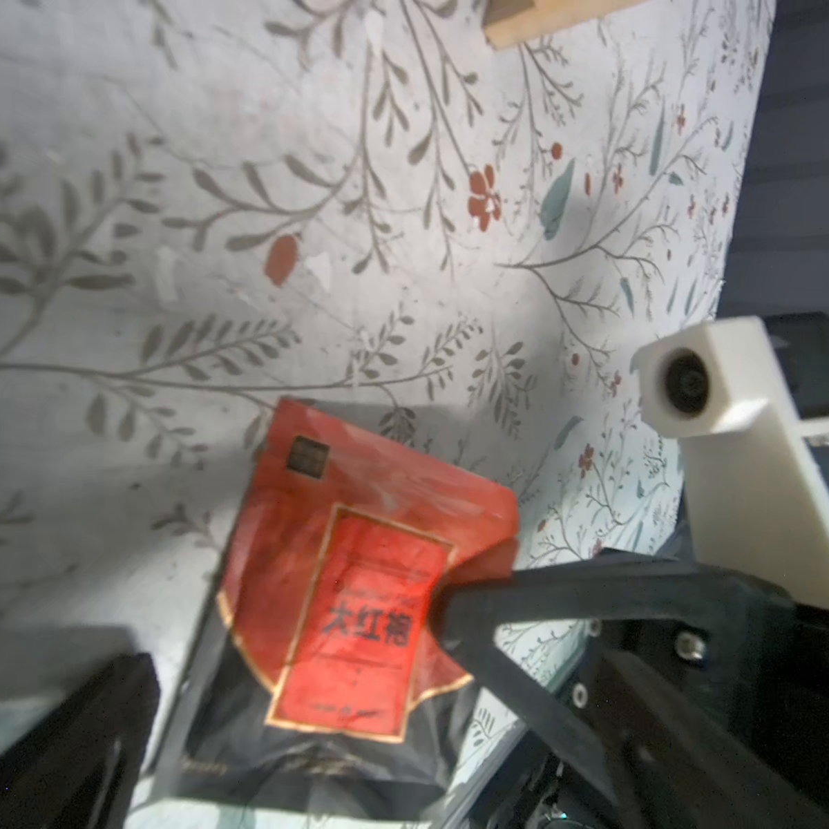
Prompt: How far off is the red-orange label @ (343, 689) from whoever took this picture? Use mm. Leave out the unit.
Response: 125

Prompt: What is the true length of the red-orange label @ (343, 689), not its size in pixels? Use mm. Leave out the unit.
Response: 55

